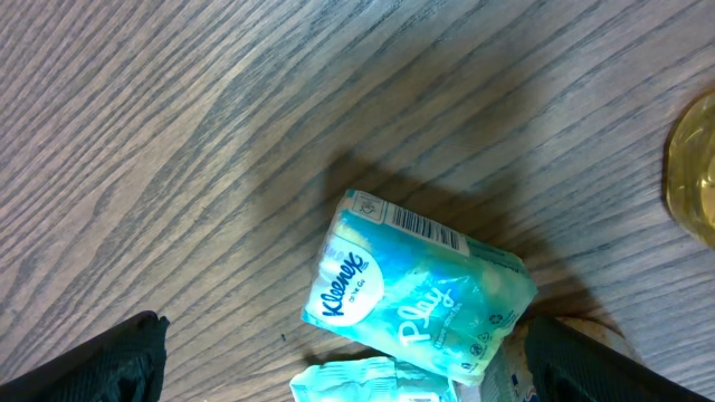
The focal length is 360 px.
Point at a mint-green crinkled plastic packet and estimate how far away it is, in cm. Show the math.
Pixel: (420, 292)
Edges: (321, 251), (512, 327)
Span in the image = √((512 − 321)² + (327 − 251)²) = 206 px
Physical span ≈ 7.4 cm
Depth = focal length × physical span ÷ span in the image = 360 × 7.4 ÷ 206 = 12.9 cm
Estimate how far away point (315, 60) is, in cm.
12.9
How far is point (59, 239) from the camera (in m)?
0.181
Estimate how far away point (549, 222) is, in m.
0.139
